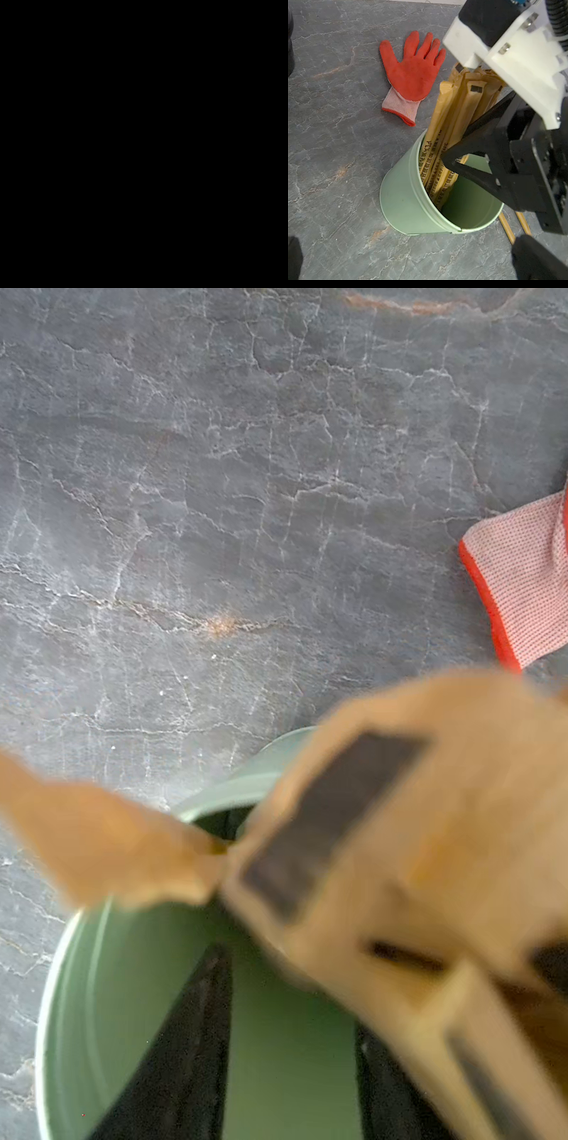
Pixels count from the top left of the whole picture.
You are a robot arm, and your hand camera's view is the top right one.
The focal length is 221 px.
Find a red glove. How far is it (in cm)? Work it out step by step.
Pixel: (410, 73)
Opposite edges: (382, 62), (433, 85)
Apparent size = √((433 - 382)² + (85 - 62)²) = 56 px
Physical size ≈ 11.0 cm
Depth = focal length × physical size / apparent size = 221 × 11.0 / 56 = 43.4 cm
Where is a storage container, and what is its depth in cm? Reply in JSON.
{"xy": [402, 202], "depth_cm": 24.7}
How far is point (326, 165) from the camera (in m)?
0.333
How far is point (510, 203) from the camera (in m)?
0.151
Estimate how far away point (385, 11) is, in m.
0.513
